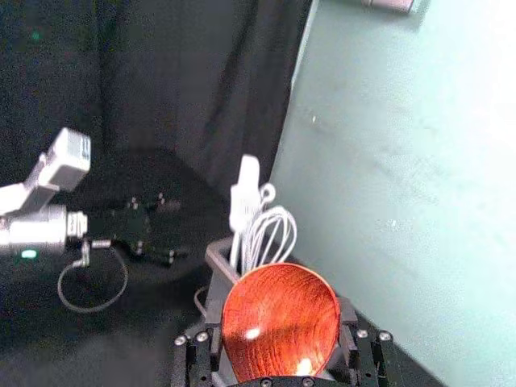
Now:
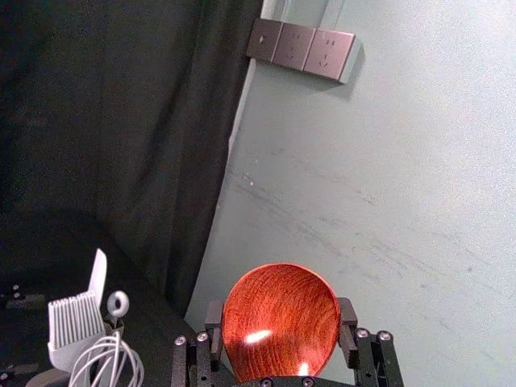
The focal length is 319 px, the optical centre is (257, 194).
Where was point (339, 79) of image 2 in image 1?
[407, 10]
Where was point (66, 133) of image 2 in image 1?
[151, 79]
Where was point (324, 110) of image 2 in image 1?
[389, 43]
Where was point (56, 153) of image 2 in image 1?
[143, 98]
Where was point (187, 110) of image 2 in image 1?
[253, 51]
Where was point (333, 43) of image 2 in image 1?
out of view
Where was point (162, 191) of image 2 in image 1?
[230, 130]
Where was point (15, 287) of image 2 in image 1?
[160, 196]
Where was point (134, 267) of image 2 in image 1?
[218, 194]
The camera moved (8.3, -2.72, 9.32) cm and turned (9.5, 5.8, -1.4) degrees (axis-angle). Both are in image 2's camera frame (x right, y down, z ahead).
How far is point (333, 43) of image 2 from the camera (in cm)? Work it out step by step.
Same point in image 1: out of view, so can't triangulate
Depth by eye ≈ 61.9 cm
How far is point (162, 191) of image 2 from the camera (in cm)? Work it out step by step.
Same point in image 1: (230, 130)
Lens distortion: small
With the camera's turn undone = (230, 130) rotated by (-9.5, -5.8, 1.4) degrees = (199, 182)
Parallax in x = 199 - 162 = 37 px
Pixels from centre = 199 - 257 = -58 px
Depth = (focal length · move right - pixels from centre · move ahead) / parallax = (319 · 8.3 - (-58) · 9.32) / 37 = (2647.7 - (-540.56)) / 37 = 3188.26 / 37 = 86.2 cm
